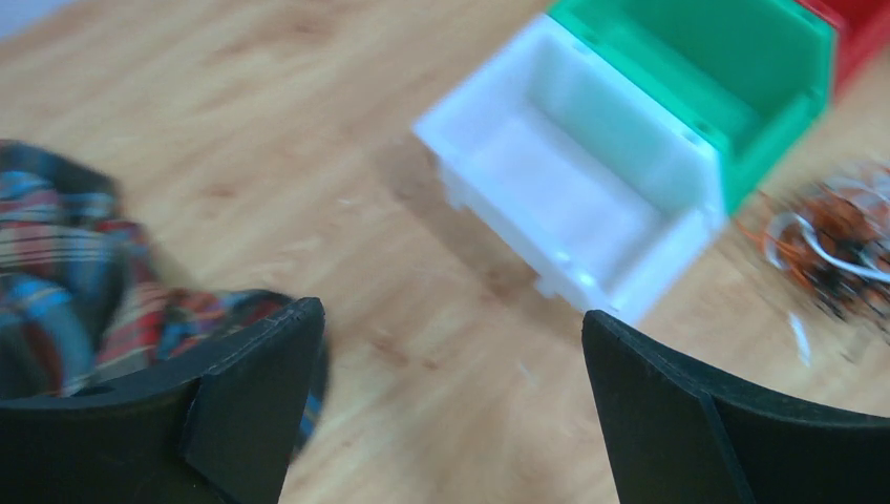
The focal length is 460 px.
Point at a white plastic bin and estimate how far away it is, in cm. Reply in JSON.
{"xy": [576, 167], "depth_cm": 35.0}
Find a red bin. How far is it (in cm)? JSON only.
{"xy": [861, 36], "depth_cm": 32.7}
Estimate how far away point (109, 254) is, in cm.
28.7
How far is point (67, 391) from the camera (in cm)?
25.8
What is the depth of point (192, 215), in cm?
34.6
